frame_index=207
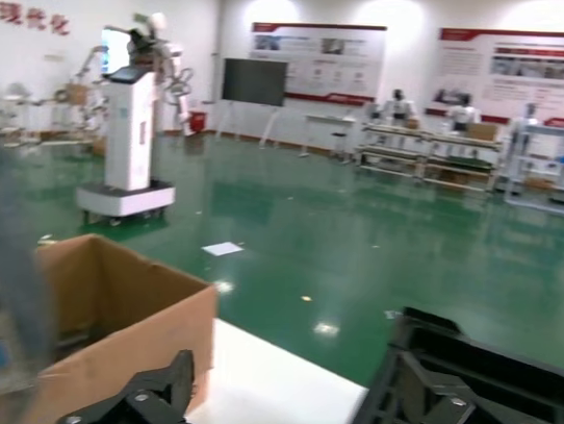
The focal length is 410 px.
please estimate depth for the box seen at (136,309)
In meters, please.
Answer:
0.57
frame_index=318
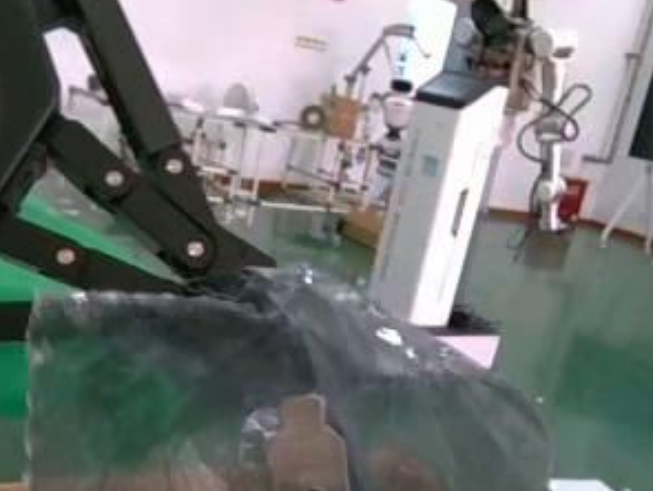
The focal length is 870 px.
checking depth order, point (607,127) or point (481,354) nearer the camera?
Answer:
point (481,354)
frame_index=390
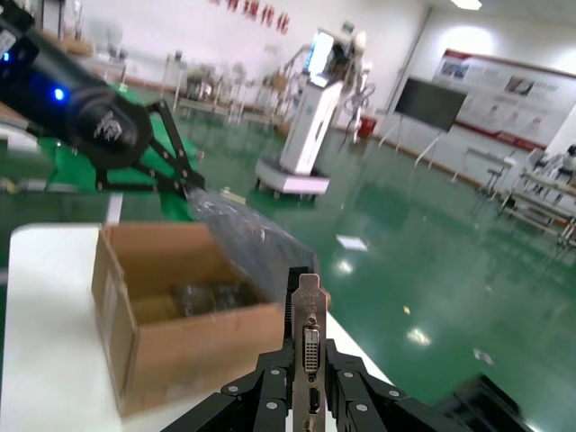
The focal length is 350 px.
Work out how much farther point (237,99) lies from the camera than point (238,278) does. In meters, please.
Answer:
5.73
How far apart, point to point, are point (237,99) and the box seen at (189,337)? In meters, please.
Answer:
6.54
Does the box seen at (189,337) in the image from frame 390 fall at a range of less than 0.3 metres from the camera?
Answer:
no
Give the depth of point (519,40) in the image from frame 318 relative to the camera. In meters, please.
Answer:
3.27
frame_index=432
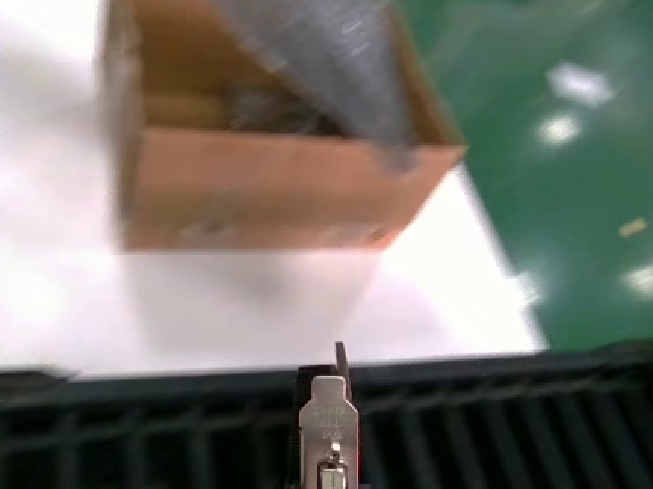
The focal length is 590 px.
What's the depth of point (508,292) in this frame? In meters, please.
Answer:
0.75
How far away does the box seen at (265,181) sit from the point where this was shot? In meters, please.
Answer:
0.55
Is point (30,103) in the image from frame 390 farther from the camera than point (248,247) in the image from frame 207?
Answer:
no
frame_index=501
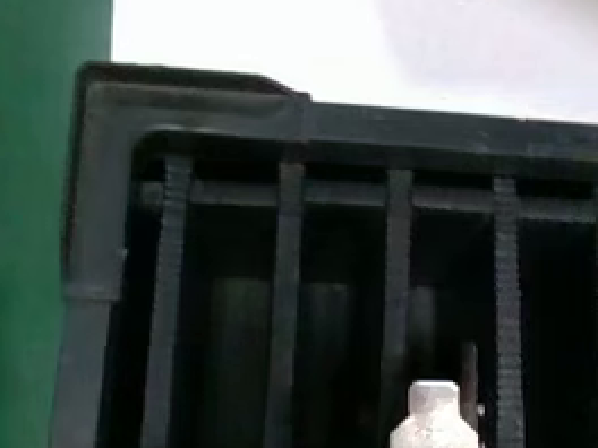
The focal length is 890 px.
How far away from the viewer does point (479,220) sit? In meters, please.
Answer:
0.33
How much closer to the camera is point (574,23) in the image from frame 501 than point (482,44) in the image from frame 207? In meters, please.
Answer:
5.37
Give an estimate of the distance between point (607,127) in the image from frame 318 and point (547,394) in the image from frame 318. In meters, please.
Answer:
4.96
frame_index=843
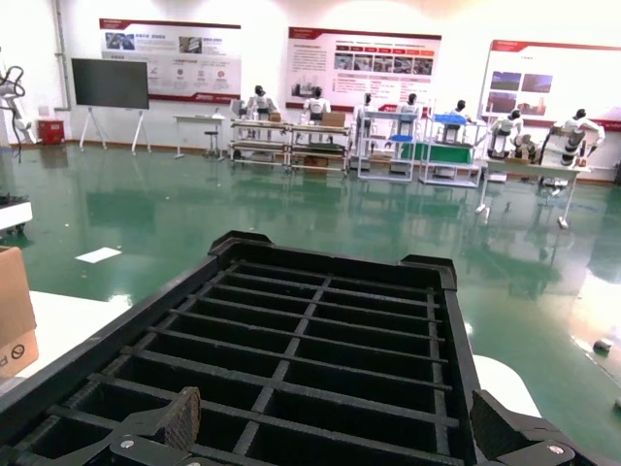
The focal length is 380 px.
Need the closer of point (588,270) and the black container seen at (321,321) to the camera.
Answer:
black container seen at (321,321)
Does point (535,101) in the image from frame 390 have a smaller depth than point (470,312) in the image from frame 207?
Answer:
no
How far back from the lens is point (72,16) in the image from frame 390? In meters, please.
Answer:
4.74
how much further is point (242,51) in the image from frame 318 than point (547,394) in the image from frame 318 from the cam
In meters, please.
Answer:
3.46
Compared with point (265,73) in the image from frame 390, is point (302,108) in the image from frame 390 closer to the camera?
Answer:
yes
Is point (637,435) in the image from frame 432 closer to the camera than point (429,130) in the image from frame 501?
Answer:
no
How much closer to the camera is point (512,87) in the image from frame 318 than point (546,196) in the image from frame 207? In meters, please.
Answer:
2.19
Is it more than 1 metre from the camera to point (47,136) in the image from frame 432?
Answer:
no
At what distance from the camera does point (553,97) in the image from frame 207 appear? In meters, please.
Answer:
5.58
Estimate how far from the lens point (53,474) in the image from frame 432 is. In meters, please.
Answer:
0.35
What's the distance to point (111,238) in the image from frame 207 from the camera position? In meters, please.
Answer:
2.92
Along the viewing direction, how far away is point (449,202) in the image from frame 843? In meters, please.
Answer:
5.02
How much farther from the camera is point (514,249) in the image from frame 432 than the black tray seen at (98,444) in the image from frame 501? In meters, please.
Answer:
1.72
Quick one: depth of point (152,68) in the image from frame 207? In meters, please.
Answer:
3.16
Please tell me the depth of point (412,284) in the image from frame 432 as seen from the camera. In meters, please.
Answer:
0.70
